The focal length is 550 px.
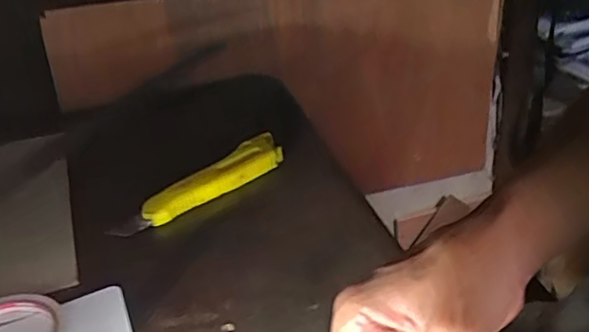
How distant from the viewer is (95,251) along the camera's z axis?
1.358 feet

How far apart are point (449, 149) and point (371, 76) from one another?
10.92 inches

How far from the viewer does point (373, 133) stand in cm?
104.8

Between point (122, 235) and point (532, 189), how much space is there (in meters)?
0.30

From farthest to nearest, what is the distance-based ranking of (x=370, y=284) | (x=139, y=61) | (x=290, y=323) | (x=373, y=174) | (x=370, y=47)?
(x=373, y=174), (x=370, y=47), (x=139, y=61), (x=290, y=323), (x=370, y=284)

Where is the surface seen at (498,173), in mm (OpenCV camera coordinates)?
(467, 17, 1259)

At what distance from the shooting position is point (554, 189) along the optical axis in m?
0.30

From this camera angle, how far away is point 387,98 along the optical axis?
3.358 feet

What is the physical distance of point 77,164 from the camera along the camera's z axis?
2.014 ft

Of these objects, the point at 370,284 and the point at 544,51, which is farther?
the point at 544,51

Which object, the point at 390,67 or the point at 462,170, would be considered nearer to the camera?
the point at 390,67

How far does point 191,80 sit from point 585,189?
1.594ft

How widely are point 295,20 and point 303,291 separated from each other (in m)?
0.68

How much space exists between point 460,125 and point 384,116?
0.668ft

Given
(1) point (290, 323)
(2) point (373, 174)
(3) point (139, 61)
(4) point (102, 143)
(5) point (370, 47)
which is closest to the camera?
(1) point (290, 323)

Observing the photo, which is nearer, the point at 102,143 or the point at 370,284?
the point at 370,284

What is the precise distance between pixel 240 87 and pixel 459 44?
1.717 ft

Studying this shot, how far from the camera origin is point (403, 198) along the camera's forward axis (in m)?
1.21

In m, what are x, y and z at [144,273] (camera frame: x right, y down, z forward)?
(-0.108, 0.078, 0.398)

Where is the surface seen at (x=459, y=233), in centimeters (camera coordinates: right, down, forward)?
(8.1, 3.3, 27.1)

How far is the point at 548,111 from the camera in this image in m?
1.14

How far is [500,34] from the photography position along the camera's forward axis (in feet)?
3.59

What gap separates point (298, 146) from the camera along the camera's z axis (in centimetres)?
82.6
